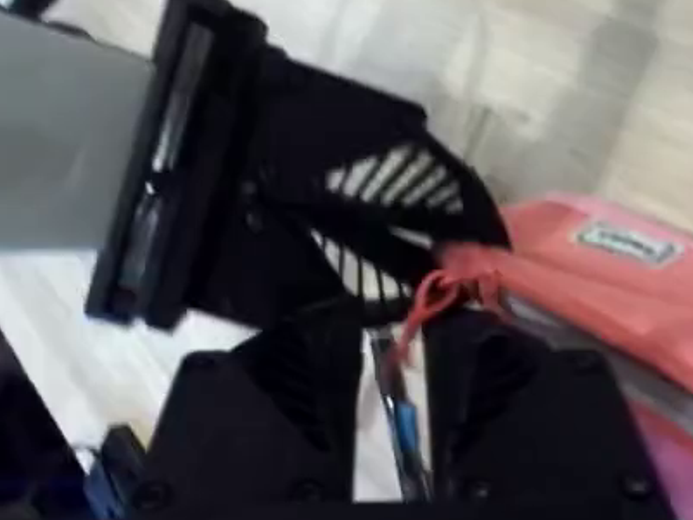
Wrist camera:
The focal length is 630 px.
Of the spot at pixel (80,113) and the spot at pixel (170,498), the one sitting further away is the spot at pixel (80,113).
By my estimate, the spot at pixel (633,353) is 174 mm from the camera.
Looking through the camera, the spot at pixel (422,230) is about 214 mm away.
Out of the spot at pixel (19,145) and the spot at pixel (292,223), closest to the camera is the spot at pixel (19,145).
The spot at pixel (170,498) and the spot at pixel (80,113) sit about 93 mm from each other.
